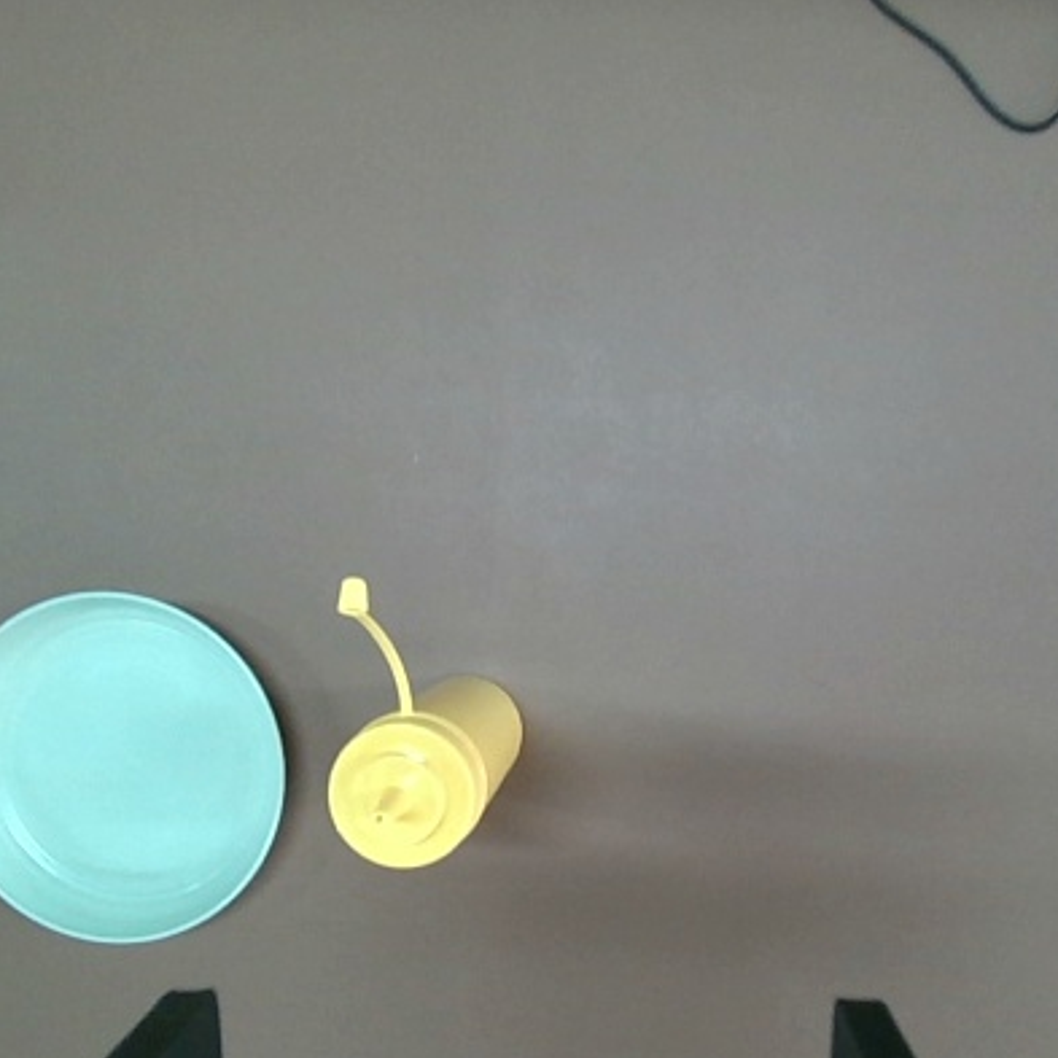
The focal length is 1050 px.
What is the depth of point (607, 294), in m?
0.566
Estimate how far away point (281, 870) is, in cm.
60.3
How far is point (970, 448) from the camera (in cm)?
56.3
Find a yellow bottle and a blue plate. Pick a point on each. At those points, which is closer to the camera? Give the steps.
Yellow bottle: at (415, 782), depth ≈ 41.8 cm
Blue plate: at (109, 736), depth ≈ 59.4 cm
Comparison: 41.8 < 59.4
Closer to the camera: yellow bottle
